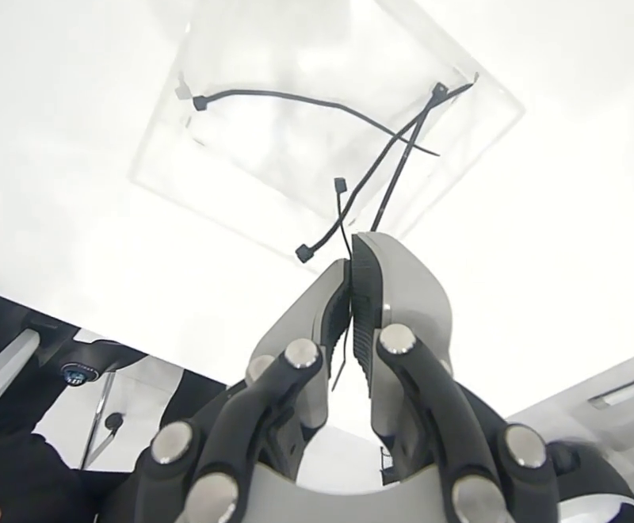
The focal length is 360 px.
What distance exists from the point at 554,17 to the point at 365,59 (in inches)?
2.77

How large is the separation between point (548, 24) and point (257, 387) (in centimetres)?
15.7

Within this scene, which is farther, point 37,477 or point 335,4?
point 37,477

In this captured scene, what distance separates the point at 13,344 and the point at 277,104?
2.109ft

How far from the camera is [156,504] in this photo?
0.065 m

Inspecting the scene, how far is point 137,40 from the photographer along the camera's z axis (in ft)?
0.442

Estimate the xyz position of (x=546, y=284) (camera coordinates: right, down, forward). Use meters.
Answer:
(0.140, 0.014, 0.202)

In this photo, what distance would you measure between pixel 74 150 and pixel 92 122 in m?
0.018

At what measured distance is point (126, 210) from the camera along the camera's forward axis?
18.1 cm

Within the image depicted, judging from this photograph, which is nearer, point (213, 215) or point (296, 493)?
point (296, 493)

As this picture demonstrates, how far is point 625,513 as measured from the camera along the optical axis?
150.3 cm

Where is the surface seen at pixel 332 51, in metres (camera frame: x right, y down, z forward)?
(0.006, -0.080, 0.132)

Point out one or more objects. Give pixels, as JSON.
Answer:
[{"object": "clear tray", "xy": [257, 20]}]

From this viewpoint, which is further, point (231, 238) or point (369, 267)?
point (231, 238)

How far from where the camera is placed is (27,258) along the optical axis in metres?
0.202

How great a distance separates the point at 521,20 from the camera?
121mm

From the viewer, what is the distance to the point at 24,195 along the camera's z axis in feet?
0.585

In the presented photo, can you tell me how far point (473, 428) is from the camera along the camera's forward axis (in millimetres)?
66
